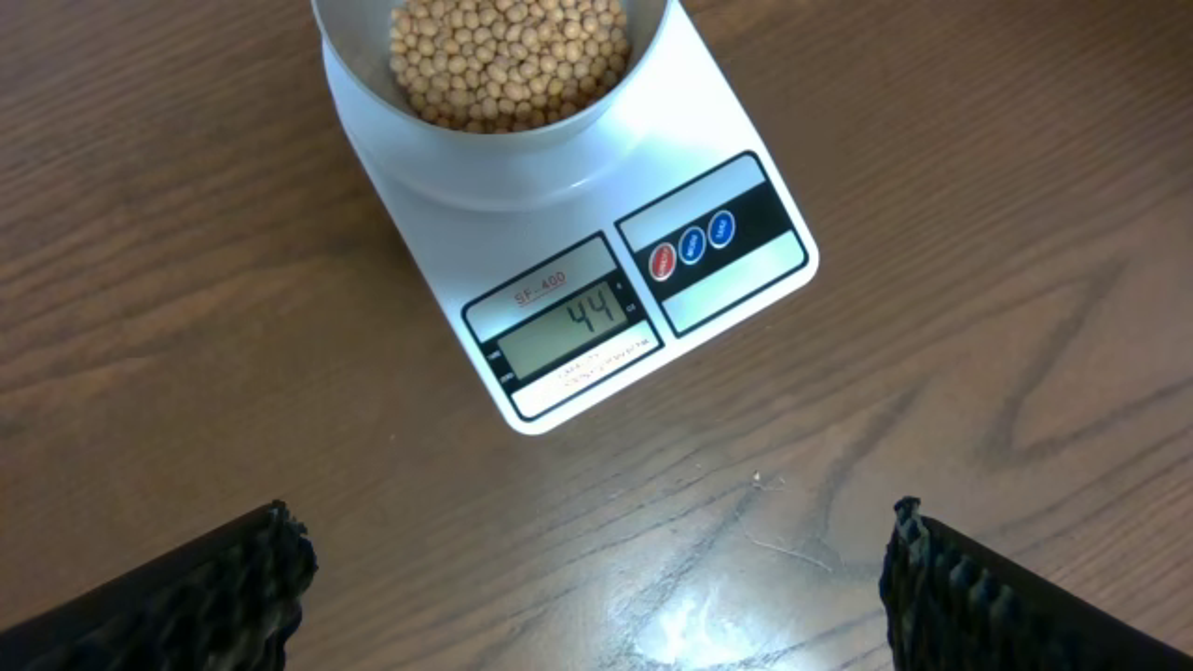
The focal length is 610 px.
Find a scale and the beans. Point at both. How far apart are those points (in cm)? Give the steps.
Scale: at (450, 252), depth ≈ 24.7 cm
Beans: at (506, 58), depth ≈ 22.1 cm
Difference in the image plane ≈ 7.2 cm
Depth difference = 24.7 − 22.1 = 2.6 cm
Distance = √(difference in the image plane² + depth difference²) = √(7.2² + 2.6²) = 7.7 cm
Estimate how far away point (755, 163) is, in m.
0.255
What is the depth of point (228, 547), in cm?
7.7
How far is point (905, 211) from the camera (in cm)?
27.7
